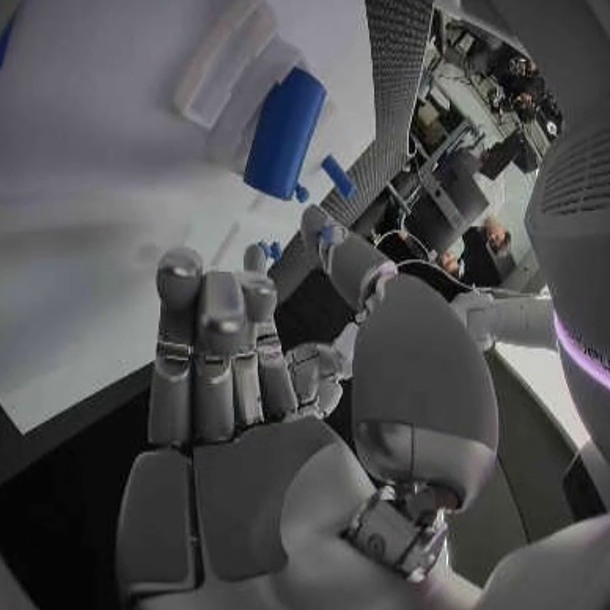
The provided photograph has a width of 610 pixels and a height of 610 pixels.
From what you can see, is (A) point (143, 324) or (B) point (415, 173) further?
(B) point (415, 173)

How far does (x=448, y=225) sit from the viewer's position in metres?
1.077

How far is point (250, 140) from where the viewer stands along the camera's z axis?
0.356 ft

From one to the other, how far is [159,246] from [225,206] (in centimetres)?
6.0

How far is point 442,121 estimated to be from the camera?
1.060 m

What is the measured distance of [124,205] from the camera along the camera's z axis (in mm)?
86

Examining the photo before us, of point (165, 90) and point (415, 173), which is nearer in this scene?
point (165, 90)

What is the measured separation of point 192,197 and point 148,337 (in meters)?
0.155

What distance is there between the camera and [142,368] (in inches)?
9.37

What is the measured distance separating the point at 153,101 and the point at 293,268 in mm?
471

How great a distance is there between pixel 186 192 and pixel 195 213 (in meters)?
0.021

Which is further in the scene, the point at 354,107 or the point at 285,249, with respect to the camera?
the point at 285,249

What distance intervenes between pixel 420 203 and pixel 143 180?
1.379 metres

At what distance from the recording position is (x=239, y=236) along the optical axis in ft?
0.690

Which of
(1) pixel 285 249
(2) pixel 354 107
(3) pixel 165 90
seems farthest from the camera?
(1) pixel 285 249

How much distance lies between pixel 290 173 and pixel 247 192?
0.075m

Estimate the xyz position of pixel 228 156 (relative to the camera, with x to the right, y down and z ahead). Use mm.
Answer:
(-46, -71, 109)

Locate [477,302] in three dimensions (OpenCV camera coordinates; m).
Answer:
(0.433, -0.001, 0.428)

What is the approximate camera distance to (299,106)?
9.2cm

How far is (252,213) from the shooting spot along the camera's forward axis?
0.197 meters

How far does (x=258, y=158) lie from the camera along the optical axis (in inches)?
4.05

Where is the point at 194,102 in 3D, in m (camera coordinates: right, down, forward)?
(-0.053, -0.078, 0.074)

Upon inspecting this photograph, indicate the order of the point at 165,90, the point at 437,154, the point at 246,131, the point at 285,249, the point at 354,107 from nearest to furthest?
the point at 165,90
the point at 246,131
the point at 354,107
the point at 285,249
the point at 437,154
